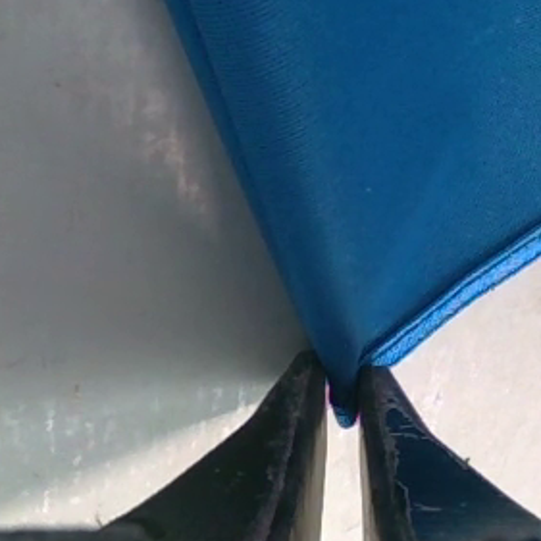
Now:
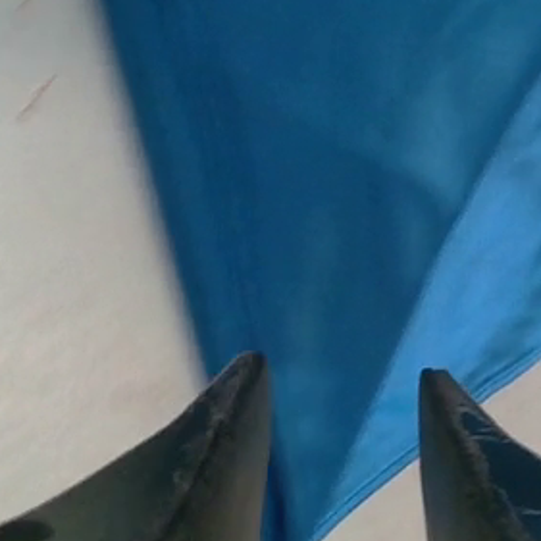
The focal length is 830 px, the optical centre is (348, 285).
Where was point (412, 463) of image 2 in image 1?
out of view
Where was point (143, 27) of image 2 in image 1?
out of view
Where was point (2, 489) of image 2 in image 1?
out of view
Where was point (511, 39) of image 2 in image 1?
out of view
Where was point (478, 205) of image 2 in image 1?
out of view
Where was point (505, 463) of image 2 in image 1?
on the gripper
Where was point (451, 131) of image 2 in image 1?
out of view
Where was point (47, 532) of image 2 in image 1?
on the gripper
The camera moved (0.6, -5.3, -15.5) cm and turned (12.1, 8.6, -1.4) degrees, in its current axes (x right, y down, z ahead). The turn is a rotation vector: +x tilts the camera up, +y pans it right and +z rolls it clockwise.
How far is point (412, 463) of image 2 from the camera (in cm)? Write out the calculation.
Same point in image 1: out of view, so can't triangulate
Depth by eye ≈ 35.0 cm
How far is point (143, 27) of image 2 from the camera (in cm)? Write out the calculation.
Same point in image 1: out of view, so can't triangulate
Depth by eye ≈ 18.6 cm
